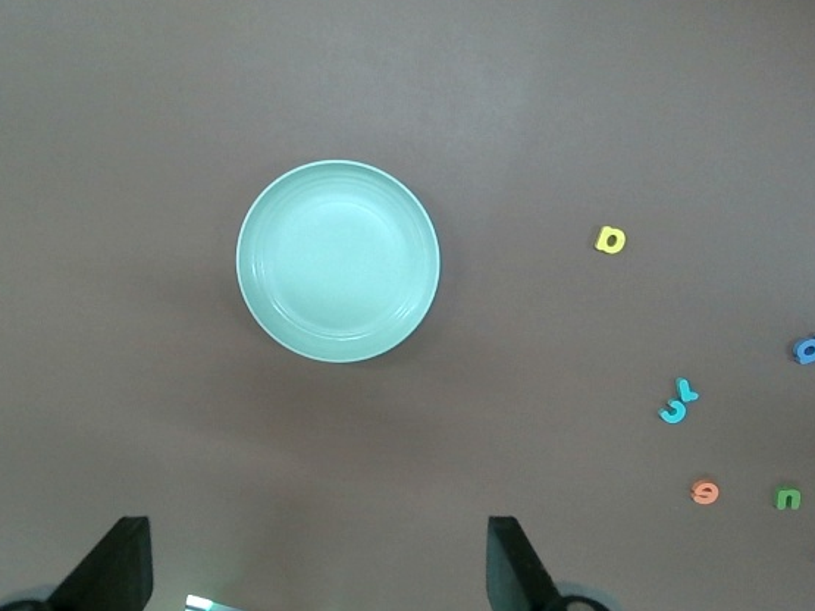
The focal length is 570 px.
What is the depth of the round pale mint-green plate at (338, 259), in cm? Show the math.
True size ≈ 19.6 cm
Opposite edges: (265, 189), (409, 332)
Size in the image = √((409 − 265)² + (332 − 189)²) = 203 px
Depth = focal length × true size / size in the image = 570 × 19.6 / 203 = 55.0 cm
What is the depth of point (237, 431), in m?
0.624
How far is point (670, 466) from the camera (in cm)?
61.0
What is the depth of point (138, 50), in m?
0.539
